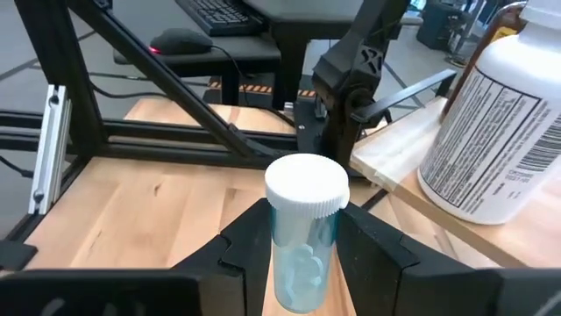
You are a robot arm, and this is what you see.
- closer to camera (the surface at (259, 51) vs the surface at (42, 38)): the surface at (42, 38)
- the surface at (309, 267) range from camera: 100 millimeters
- distance camera to the surface at (367, 46): 336 millimeters
- which nearer the surface at (503, 172) vs the surface at (401, 191): the surface at (503, 172)
- the surface at (476, 33) distance from lens: 4079 millimeters
- Euclidean the surface at (476, 33)–the surface at (309, 267): 5239 millimeters
- measured distance the surface at (401, 191) to the surface at (367, 46): 205 millimeters
